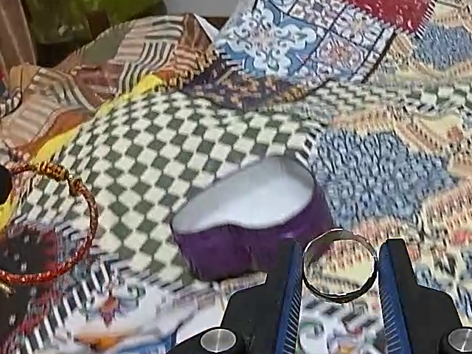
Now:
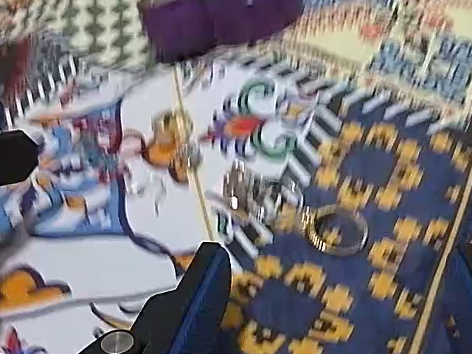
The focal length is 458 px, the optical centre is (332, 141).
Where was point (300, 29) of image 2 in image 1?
[337, 260]
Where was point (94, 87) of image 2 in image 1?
[132, 301]
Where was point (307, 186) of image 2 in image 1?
out of view
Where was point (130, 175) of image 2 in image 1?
out of view
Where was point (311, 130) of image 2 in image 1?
out of view
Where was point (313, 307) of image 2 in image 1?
out of view
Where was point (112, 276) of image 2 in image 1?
out of view
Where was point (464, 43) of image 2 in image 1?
out of view
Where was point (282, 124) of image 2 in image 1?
out of view
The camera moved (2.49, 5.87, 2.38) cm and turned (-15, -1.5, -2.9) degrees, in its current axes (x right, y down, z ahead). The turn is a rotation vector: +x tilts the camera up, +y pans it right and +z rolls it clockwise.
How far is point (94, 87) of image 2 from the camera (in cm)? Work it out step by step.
Match in image 1: (132, 301)
Lens distortion: too large to triangulate
Estimated depth ≈ 25.2 cm
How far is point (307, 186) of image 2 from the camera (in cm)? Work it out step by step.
Match in image 1: out of view, so can't triangulate
Estimated depth ≈ 17.2 cm
